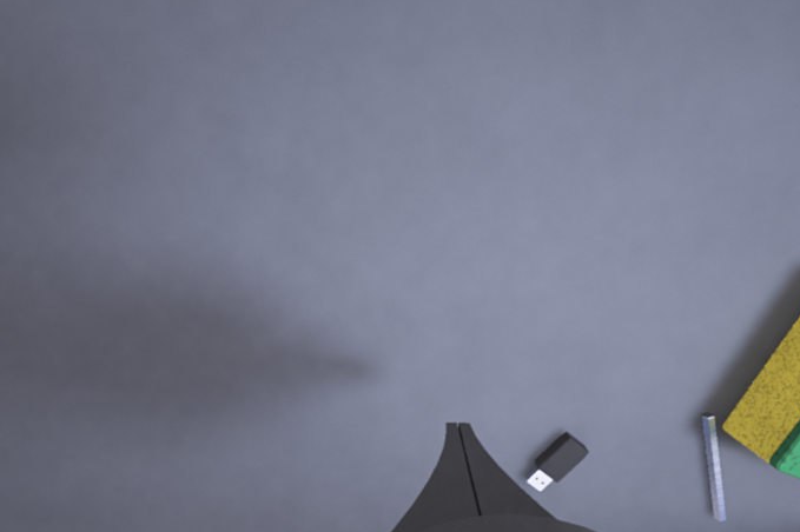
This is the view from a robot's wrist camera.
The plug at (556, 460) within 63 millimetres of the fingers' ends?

no

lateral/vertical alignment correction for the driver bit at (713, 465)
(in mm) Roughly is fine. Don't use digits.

right: one hundred sixty-seven millimetres and down: fifty-seven millimetres

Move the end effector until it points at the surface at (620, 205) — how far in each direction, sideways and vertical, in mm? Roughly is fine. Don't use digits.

right: ninety millimetres and up: one hundred millimetres

